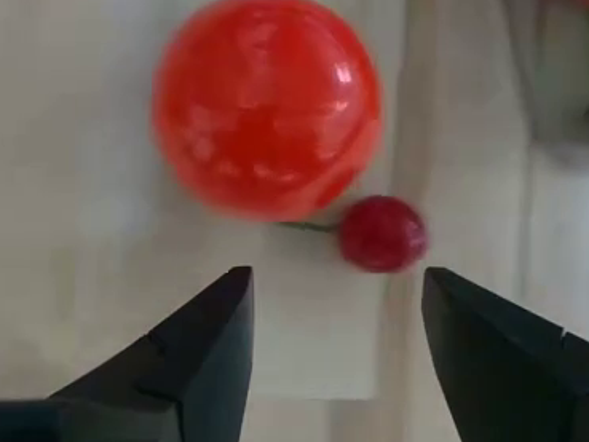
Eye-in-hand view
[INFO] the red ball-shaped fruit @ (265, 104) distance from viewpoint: 10.5 cm
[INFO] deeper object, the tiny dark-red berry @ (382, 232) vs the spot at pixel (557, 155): the spot at pixel (557, 155)
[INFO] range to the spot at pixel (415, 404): 16.0 cm
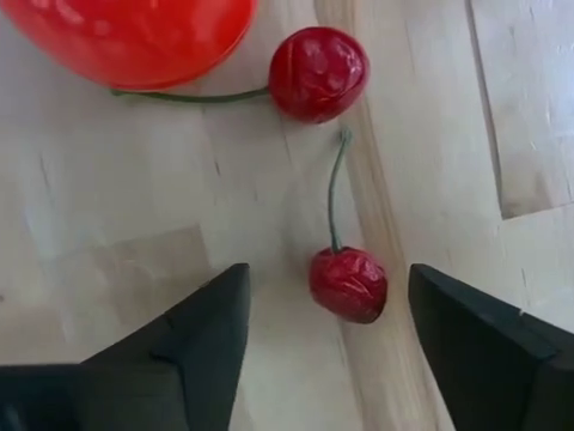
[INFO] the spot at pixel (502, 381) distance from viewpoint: 6.6 cm
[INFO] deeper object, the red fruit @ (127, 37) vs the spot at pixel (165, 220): the spot at pixel (165, 220)
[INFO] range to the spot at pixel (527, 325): 6.8 cm
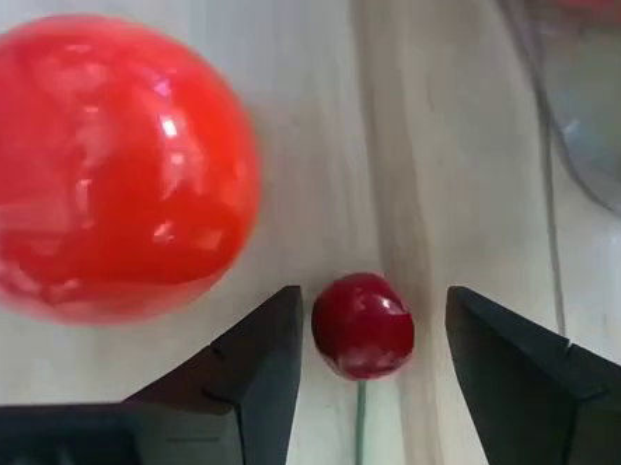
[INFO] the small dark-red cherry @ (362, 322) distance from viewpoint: 9.8 cm
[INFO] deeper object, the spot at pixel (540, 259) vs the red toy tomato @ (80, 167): the spot at pixel (540, 259)
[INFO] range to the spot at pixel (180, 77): 7.2 cm
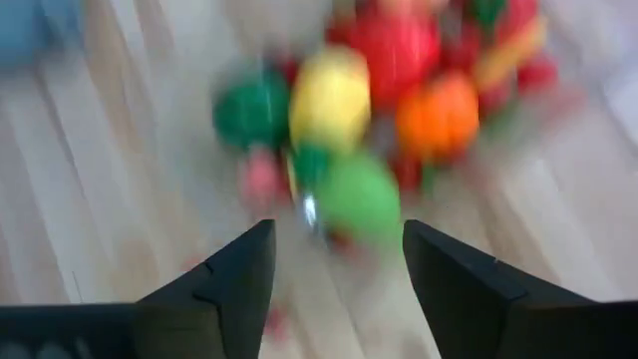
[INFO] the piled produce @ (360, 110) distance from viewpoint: 18.6 cm
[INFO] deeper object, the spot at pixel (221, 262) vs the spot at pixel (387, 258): the spot at pixel (387, 258)
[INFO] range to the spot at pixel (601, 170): 22.4 cm
